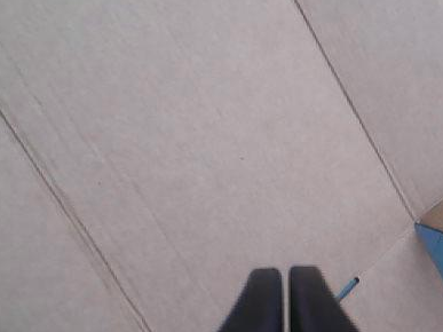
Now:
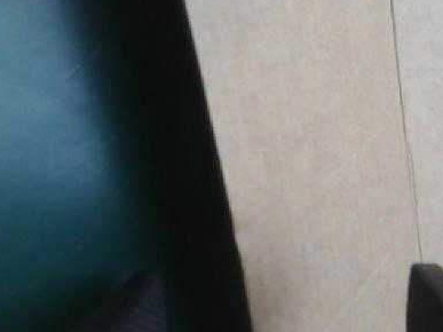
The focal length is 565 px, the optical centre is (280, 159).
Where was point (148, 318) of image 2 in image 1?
on the gripper
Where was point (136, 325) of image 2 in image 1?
on the gripper
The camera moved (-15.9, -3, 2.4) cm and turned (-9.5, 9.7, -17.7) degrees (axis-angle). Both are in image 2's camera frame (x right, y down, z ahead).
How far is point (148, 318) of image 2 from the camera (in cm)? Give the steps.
In image 1: it moves with the camera, so can't triangulate
Depth by eye ≈ 10.5 cm
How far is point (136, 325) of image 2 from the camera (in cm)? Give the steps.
In image 1: it moves with the camera, so can't triangulate
Depth by eye ≈ 9.8 cm
